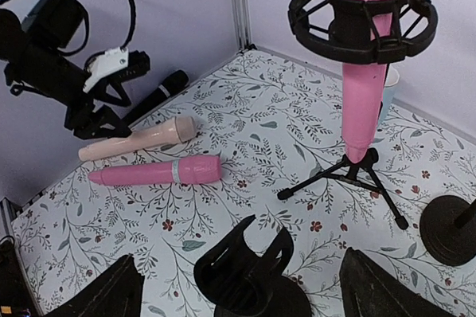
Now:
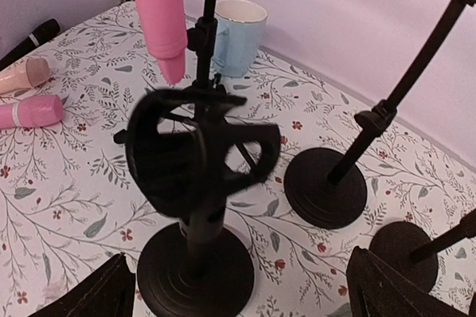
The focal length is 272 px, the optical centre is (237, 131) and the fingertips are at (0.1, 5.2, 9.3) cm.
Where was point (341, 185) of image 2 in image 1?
[464, 228]
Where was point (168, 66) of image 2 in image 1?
[358, 153]
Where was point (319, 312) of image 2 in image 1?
out of view
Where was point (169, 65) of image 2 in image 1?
[359, 153]
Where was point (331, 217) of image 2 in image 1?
[456, 256]
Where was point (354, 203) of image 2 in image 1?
[473, 243]
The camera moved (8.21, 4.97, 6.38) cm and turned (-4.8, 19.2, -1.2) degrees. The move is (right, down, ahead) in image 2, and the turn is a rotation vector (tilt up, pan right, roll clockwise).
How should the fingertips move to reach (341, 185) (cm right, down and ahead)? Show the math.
Same point in image 1: (464, 228)
Lens distortion: too large to triangulate
Depth ≈ 30.6 cm
Right of the camera ≈ 12.5 cm
Down from the camera ≈ 6.4 cm
From the fingertips = (right, down, depth) - fingertips = (12.5, 6.4, 30.6) - (0.1, 5.2, 9.3) = (12.4, 1.2, 21.3) cm
Would closing now pinch that exact spot? no
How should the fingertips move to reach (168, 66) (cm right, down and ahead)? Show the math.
Same point in image 1: (358, 153)
Lens distortion: too large to triangulate
Depth ≈ 20.1 cm
Right of the camera ≈ -5.3 cm
Down from the camera ≈ -5.0 cm
From the fingertips = (right, down, depth) - fingertips = (-5.3, -5.0, 20.1) - (0.1, 5.2, 9.3) = (-5.4, -10.2, 10.8) cm
Would closing now pinch that exact spot? no
